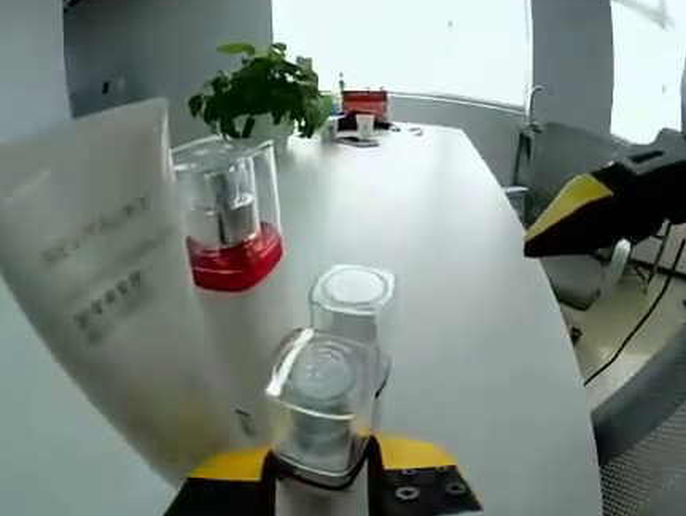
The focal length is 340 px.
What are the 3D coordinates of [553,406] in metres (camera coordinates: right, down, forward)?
(0.159, 0.105, 0.196)

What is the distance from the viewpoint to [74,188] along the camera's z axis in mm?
58

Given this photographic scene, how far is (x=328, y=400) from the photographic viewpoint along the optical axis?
7.4 cm

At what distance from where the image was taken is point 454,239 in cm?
42.8

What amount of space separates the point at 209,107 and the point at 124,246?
89.2cm

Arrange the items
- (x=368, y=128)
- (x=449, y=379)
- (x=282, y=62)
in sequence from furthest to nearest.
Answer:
1. (x=368, y=128)
2. (x=282, y=62)
3. (x=449, y=379)

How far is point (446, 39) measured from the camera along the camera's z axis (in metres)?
1.836

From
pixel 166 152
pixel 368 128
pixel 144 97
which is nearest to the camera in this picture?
pixel 166 152

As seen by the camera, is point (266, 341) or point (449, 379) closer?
point (266, 341)

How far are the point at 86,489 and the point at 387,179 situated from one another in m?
0.678

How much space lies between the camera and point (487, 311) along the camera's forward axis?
29.7 cm

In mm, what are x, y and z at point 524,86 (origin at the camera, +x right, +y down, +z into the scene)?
(1256, -1181, 1836)

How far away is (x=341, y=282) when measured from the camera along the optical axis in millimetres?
118

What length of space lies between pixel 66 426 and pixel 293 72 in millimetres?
892

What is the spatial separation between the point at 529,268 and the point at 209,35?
2.730 meters

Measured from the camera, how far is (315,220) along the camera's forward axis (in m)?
0.477

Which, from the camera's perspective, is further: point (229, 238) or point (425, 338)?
point (425, 338)

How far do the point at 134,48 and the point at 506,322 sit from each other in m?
3.353

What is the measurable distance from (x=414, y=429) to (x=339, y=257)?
0.226 meters

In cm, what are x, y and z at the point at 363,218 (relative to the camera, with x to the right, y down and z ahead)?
(3.0, -5.6, 48.4)

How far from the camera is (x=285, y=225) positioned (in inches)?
18.30

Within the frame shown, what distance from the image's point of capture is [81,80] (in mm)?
2325

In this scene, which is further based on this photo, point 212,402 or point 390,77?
point 390,77
